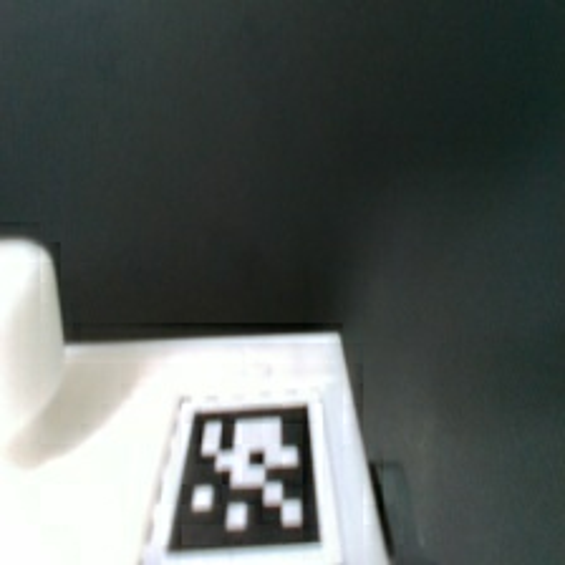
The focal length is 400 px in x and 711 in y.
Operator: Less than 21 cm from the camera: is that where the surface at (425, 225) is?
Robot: Yes
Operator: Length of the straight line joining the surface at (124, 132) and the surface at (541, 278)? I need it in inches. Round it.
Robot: 4
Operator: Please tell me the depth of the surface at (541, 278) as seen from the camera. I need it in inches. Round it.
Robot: 4
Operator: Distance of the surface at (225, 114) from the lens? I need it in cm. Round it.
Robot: 10
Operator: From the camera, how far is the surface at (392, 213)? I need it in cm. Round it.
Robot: 10
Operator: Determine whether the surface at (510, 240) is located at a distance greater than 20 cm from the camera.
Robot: No
